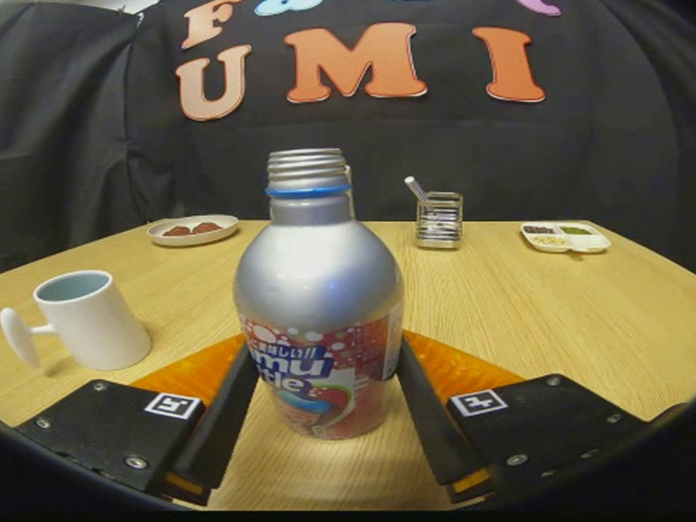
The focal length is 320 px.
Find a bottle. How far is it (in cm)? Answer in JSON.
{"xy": [318, 301], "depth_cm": 9.7}
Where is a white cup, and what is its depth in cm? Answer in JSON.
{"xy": [85, 318], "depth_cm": 17.1}
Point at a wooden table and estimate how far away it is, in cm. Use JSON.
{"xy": [562, 311], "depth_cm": 25.0}
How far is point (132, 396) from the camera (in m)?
0.071
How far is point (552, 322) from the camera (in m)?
0.234
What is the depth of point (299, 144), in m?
0.879
